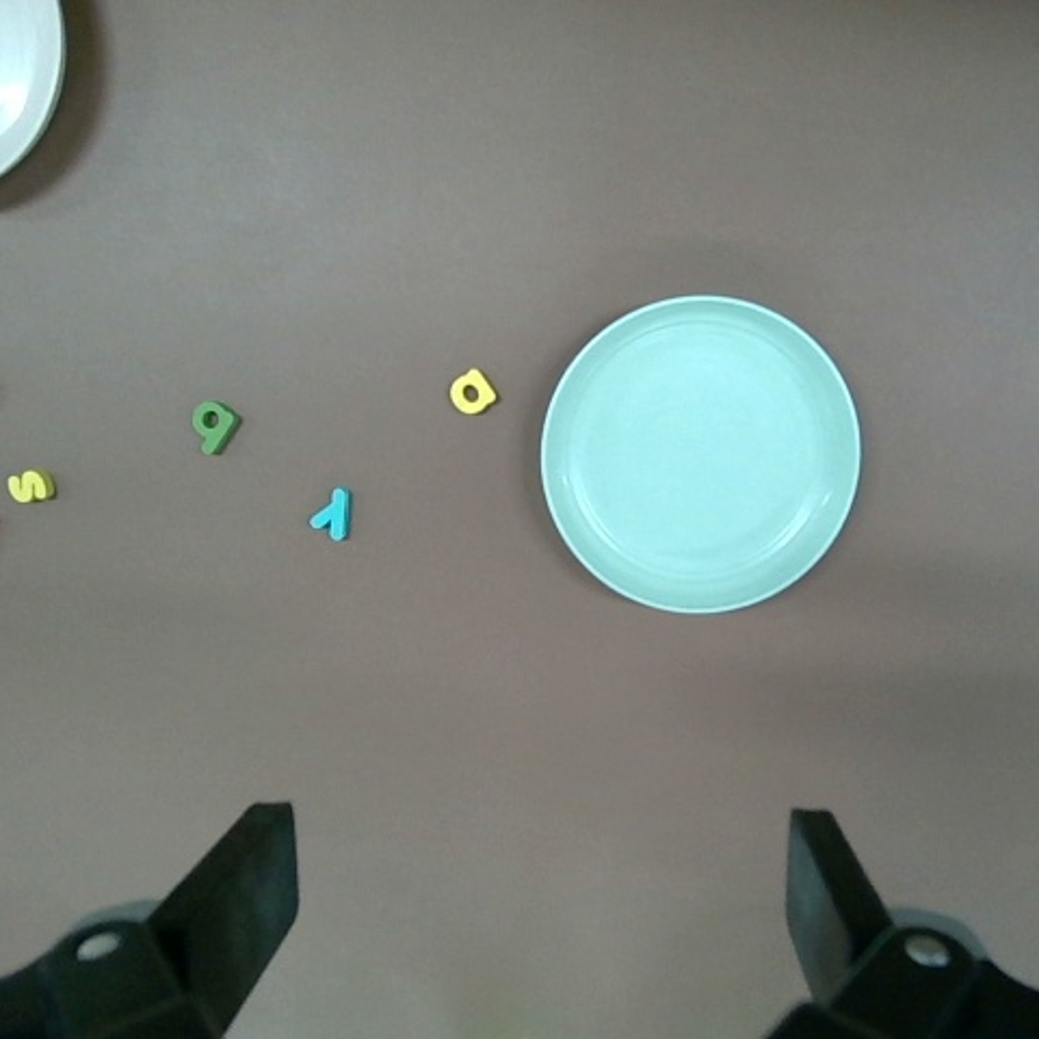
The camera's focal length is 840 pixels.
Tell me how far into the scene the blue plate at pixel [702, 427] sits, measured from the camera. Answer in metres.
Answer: 0.538
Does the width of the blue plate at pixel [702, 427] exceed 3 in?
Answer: yes
